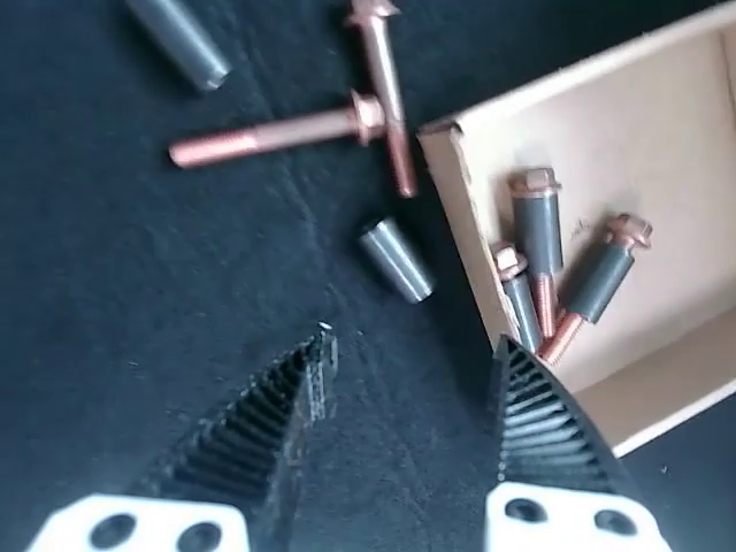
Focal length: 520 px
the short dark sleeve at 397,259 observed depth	20.5 centimetres.
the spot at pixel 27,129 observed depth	18.0 centimetres.
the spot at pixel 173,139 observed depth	19.1 centimetres.
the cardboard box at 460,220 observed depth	20.6 centimetres.
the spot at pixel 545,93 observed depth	17.5 centimetres.
